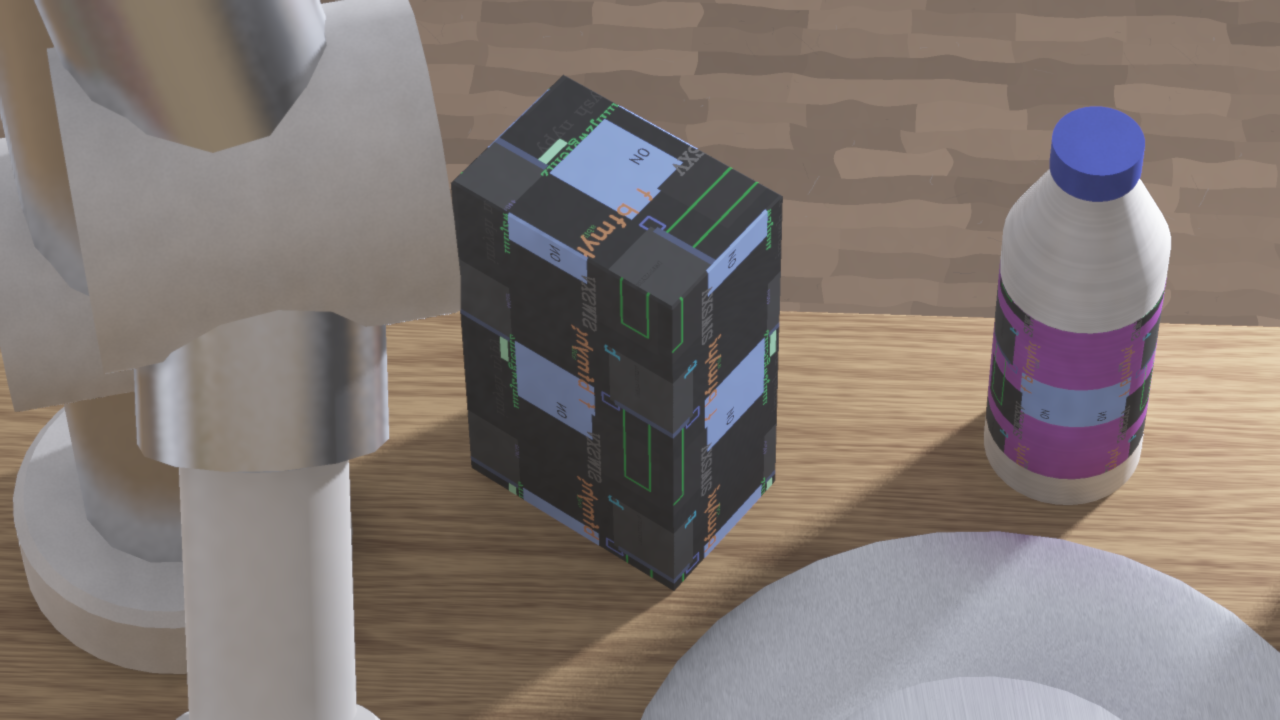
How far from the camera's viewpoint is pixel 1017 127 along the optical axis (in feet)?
8.555

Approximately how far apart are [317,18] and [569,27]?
1.670 metres

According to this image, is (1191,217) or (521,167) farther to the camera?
(1191,217)

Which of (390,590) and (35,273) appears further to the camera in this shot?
(390,590)

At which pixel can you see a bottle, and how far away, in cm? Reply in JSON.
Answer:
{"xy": [1077, 316], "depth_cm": 129.7}

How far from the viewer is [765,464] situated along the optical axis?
4.490 feet

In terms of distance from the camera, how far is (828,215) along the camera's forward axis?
256.1 cm

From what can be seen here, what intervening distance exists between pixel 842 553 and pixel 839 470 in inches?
1.97

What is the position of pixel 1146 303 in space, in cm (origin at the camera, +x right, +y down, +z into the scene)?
(16.8, -1.9, 130.3)

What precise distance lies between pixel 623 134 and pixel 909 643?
0.201 metres

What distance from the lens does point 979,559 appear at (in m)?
1.346

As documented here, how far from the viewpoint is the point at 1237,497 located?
4.524ft

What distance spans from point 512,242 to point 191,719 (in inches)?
10.34

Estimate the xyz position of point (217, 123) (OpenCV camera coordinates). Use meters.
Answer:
(-0.106, -0.059, 0.989)

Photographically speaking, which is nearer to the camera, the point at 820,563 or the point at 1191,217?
the point at 820,563

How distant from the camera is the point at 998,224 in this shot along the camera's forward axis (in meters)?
2.555

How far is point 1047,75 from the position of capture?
2.637 metres

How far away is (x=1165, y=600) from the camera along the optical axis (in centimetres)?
133.4
